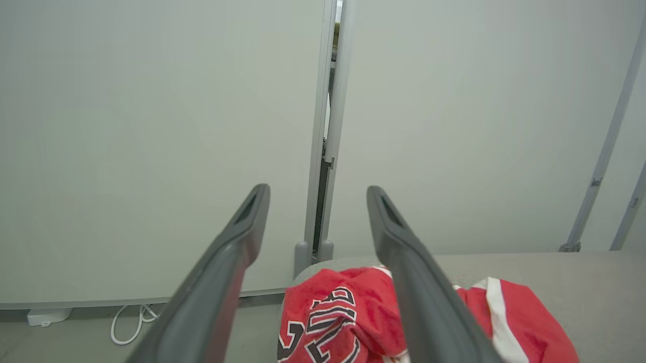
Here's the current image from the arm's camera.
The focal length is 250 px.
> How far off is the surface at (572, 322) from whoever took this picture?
32.3 cm
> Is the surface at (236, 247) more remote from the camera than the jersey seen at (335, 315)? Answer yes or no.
no
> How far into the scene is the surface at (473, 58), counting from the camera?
69.7 cm
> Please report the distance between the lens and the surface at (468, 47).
68.4 cm
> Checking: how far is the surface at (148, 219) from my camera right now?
62.3 cm
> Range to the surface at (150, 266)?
66.0 cm
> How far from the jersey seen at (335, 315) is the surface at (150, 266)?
65.1 cm
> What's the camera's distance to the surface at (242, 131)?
61.9 cm
